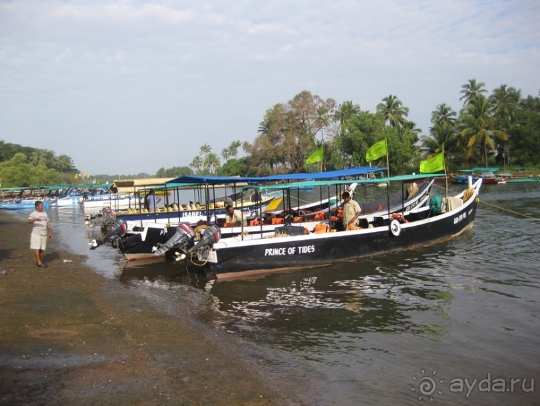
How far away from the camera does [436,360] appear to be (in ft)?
22.4

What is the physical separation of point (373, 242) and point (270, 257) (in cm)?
357

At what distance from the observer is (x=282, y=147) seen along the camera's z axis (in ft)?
230

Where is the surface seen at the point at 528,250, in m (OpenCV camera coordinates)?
(8.49, 1.57, 14.99)

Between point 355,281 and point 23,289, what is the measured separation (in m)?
7.58

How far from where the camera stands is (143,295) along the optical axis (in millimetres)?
10117

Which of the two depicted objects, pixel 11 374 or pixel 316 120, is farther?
pixel 316 120

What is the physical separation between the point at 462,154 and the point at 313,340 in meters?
62.4

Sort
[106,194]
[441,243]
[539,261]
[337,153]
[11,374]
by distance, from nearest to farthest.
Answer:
[11,374] < [539,261] < [441,243] < [106,194] < [337,153]

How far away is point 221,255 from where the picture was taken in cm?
1149

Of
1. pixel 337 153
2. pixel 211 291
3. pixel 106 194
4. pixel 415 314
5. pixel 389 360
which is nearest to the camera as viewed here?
pixel 389 360

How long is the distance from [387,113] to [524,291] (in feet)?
219

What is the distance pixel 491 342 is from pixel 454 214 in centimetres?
998

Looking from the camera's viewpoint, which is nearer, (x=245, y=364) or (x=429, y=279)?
(x=245, y=364)

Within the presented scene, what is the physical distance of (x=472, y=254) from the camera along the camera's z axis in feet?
48.6

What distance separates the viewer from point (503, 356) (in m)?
6.93

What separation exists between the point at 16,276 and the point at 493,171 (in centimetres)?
5583

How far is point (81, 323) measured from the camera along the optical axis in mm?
7629

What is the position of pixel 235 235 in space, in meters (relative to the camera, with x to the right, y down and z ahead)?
(-1.06, 0.99, 13.95)

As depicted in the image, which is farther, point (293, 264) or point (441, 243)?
point (441, 243)

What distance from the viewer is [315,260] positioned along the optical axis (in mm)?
12836

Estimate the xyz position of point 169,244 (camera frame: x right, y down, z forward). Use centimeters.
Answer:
(-269, 112, 1227)

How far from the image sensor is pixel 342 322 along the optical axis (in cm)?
850
